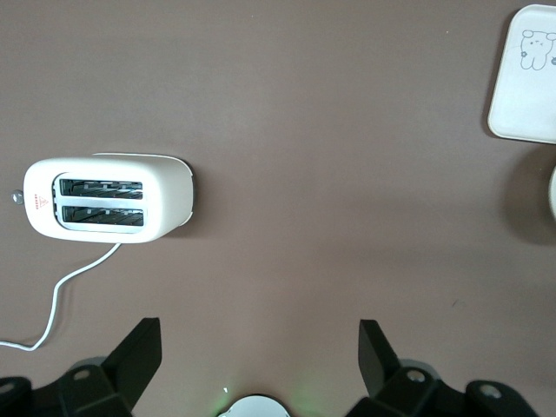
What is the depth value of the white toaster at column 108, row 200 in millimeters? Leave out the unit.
522
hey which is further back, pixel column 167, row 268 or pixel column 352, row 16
pixel column 167, row 268
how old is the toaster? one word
Unknown
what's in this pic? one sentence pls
A white two-slot toaster sits on a grey-brown surface, with black gripper parts at the bottom and some white objects cut off at the edges.
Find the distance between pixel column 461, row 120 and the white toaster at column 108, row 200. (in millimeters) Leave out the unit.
627
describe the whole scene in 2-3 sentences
A top-down view of a plain grey-brown surface with a white toaster on the left, its white cord trailing to the left edge. On the right, a white rounded-corner item with a cartoon animal drawing is partly in view, with a bit of another white object below it. Two black gripper parts show along the bottom, with a white rounded shape between them.
